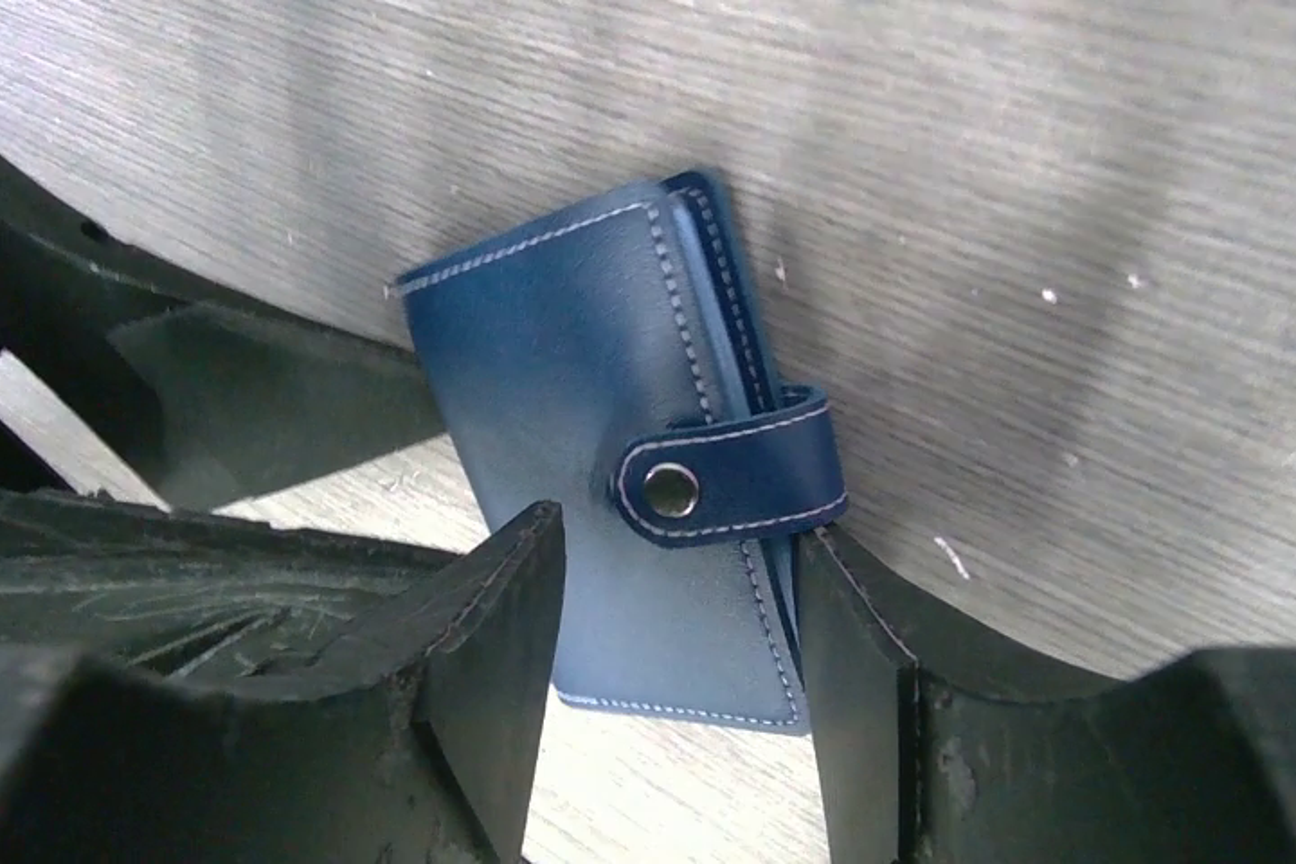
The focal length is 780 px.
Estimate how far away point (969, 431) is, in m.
0.14
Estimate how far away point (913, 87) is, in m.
0.12
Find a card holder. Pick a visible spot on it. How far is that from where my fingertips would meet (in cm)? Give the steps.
Where the fingertips would meet: at (675, 523), depth ≈ 14.9 cm
Card holder: at (555, 342), depth ≈ 14.8 cm
Ahead = object depth − fingertip depth = 14.8 − 14.9 = -0.1 cm
Right of the fingertips ≈ -2.3 cm
Down from the fingertips ≈ -3.4 cm
Distance = √(ahead² + right² + down²) = √((-0.1)² + (-2.3)² + (-3.4)²) = 4.1 cm
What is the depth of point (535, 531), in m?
0.12
